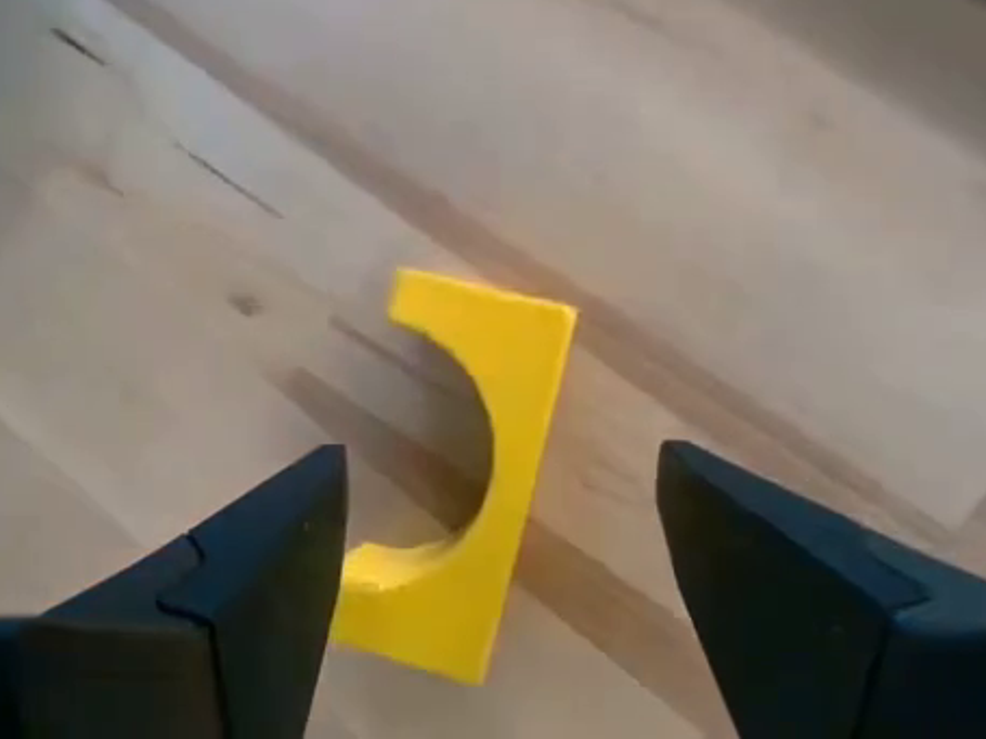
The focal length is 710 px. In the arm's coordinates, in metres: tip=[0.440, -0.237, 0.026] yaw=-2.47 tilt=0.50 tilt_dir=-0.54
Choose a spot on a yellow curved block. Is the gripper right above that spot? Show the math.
Yellow curved block: pixel (501, 428)
Spot straight below the gripper: (514, 470)
Gap right in the picture ≈ -0.002 m
Gap up in the picture ≈ 0.005 m
Picture right, in the arm's axes = (cos(yaw), sin(yaw)) = (cos(-2.47), sin(-2.47)) = (-0.783, -0.622)
Picture up, in the arm's axes = (-sin(yaw), cos(yaw)) = (0.622, -0.783)
Move = gap right × picture right + gap up × picture up = -0.002 × (-0.783, -0.622) + 0.005 × (0.622, -0.783) = (0.005, -0.003) m
Target = tip + move = (0.440, -0.237) + (0.005, -0.003) = (0.445, -0.240) m
Distance to move = √(0.005² + (-0.003)²) = 0.006 m
Lined up (within 0.02 m)? 0.006 < 0.02, so yes
